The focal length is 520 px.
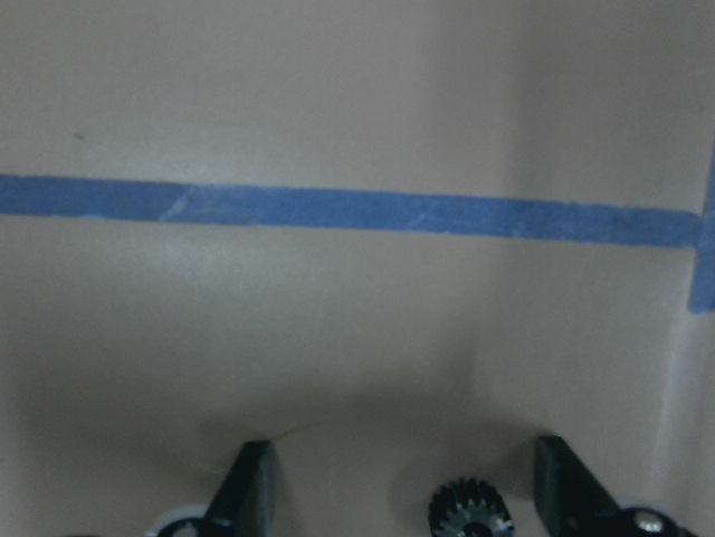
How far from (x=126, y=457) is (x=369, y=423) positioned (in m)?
0.068

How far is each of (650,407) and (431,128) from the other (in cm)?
9.8

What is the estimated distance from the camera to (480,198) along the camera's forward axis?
0.133m

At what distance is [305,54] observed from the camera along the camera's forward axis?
4.99 inches

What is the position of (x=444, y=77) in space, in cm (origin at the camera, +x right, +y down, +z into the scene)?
(2.1, -4.8, 12.8)

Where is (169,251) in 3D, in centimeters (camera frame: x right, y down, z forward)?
(-5.0, -0.5, 13.5)

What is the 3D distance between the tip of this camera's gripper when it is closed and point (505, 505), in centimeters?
3.3

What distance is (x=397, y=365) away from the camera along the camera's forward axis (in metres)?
0.141

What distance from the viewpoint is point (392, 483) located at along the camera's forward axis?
0.147 meters

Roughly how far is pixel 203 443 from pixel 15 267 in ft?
0.223

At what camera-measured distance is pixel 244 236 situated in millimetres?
134

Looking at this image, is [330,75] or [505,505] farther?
[505,505]

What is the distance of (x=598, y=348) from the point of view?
0.141 meters

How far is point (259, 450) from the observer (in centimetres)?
14.1

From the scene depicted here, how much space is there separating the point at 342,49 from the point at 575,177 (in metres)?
0.067

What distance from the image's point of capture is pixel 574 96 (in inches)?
5.09

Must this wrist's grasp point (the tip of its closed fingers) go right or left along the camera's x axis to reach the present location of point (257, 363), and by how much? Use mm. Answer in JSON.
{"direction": "left", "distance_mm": 40}

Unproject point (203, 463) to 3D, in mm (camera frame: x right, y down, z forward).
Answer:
(-44, 54, 145)

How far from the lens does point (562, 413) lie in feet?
0.472

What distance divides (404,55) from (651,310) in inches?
3.68

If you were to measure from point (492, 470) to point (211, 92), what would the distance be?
126mm

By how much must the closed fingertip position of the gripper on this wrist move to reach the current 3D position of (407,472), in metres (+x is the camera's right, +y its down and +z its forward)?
(0.001, 0.000, -0.014)

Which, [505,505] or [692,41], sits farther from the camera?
[505,505]
